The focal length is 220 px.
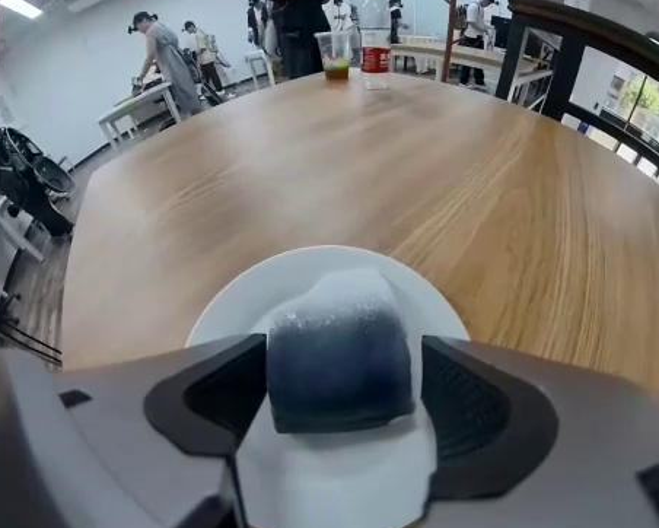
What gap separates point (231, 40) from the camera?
10.568ft

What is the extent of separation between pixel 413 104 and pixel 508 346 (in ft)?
1.317

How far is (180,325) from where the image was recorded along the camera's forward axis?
13.5cm

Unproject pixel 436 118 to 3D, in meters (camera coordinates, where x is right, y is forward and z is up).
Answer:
(0.169, 0.278, 0.223)

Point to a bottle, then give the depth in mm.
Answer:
(372, 28), 285 mm

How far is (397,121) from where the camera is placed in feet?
0.911

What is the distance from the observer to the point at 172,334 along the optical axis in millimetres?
131

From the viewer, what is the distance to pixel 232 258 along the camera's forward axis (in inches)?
6.43

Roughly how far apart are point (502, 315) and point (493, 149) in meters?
0.232

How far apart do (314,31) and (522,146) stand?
1871 mm

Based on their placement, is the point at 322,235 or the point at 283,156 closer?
the point at 322,235

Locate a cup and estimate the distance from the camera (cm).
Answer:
[336,53], 40.9 cm

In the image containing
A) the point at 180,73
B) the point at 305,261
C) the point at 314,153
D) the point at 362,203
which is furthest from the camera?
the point at 180,73

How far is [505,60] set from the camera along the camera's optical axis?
1.075 feet

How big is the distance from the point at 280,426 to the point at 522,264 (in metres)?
0.181

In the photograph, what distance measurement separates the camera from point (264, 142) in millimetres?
273

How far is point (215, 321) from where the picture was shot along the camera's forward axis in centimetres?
12.6

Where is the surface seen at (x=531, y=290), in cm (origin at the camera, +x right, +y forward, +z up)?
(13.8, 12.1, -2.3)

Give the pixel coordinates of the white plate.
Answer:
(333, 503)

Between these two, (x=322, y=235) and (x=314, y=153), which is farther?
(x=314, y=153)
